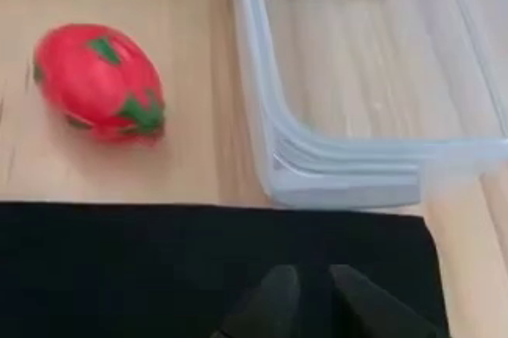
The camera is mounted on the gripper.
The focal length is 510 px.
Q1. the move, not forward, that aims the claw at the red toy fruit near 94,71? Tell me briefly.
A1. Translate 8.2 cm left and 3.2 cm up.

Q2. How far does the arm still need to advance before the fingertips are even with the red toy fruit near 94,71? Tell me briefly.
A2. 11.4 cm ahead.

